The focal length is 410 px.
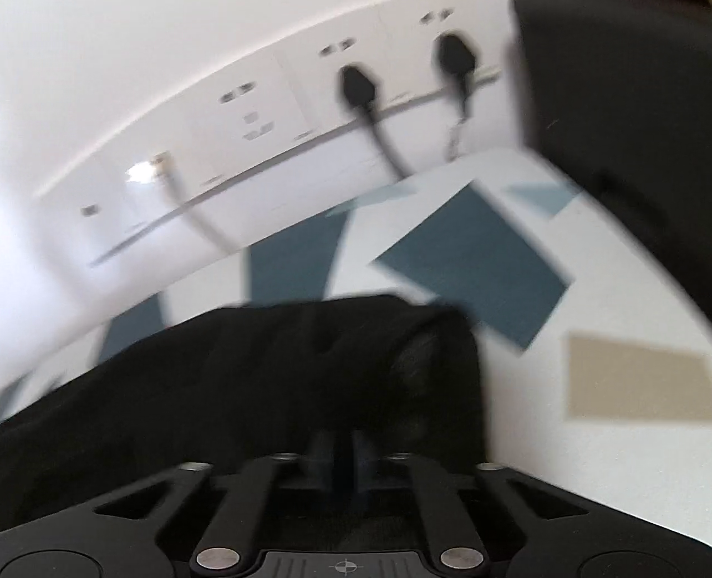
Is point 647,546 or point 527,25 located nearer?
point 647,546

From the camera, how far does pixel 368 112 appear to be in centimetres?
31.8

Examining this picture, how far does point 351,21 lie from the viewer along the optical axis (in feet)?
0.893

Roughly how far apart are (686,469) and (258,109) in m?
0.354

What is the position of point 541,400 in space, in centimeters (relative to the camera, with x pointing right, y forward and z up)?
(8.7, 17.6, -5.0)

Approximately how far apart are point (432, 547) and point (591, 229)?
0.253 metres

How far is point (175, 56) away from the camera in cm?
26.4

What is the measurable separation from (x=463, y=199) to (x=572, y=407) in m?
0.189

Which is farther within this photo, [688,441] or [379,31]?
[379,31]

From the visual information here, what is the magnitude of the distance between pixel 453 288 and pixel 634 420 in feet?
0.424

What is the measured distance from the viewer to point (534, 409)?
0.571 feet

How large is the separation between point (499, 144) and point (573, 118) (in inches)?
3.49

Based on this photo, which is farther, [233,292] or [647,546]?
[233,292]

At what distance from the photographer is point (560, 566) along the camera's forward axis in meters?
0.047

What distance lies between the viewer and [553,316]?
8.17 inches

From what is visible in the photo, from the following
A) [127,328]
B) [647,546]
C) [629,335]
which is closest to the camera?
[647,546]

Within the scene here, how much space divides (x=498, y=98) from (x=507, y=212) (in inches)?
4.66

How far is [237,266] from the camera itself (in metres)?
0.340

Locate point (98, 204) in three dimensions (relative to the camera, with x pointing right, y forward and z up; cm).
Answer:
(-22.8, 32.0, 8.3)

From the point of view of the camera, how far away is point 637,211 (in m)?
0.232

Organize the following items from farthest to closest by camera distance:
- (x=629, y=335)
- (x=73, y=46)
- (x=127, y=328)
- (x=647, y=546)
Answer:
(x=127, y=328) → (x=73, y=46) → (x=629, y=335) → (x=647, y=546)

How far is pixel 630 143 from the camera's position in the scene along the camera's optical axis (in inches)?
8.40

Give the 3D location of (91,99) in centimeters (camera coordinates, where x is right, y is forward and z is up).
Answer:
(-21.0, 26.5, 16.3)
